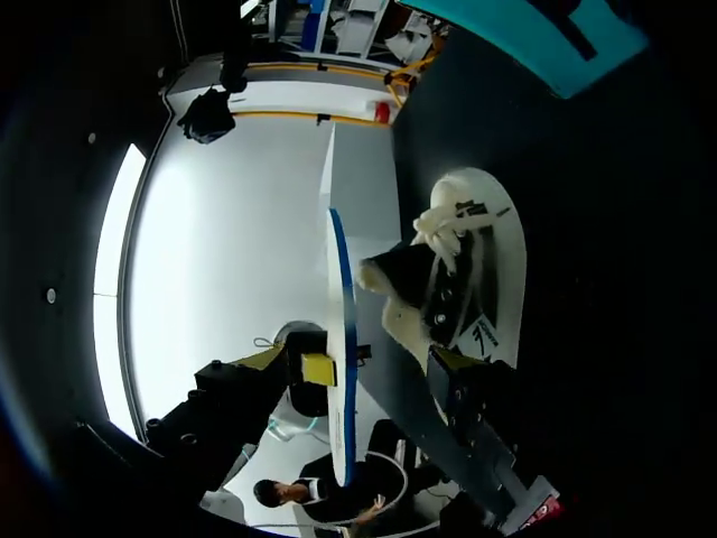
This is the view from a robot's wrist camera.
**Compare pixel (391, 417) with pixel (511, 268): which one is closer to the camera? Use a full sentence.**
Of pixel (391, 417) and pixel (511, 268), the shallower in depth is pixel (511, 268).

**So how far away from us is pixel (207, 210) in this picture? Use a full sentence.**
Pixel (207, 210) sits 155.0 cm from the camera.

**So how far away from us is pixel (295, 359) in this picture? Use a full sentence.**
From where the picture was taken, pixel (295, 359) is about 25.6 cm away.

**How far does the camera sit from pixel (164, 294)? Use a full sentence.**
The distance from the camera to pixel (164, 294) is 138.4 cm.

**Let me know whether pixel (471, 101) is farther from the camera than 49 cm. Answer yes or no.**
No

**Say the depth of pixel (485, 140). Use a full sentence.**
Pixel (485, 140) is at a depth of 21.3 cm.

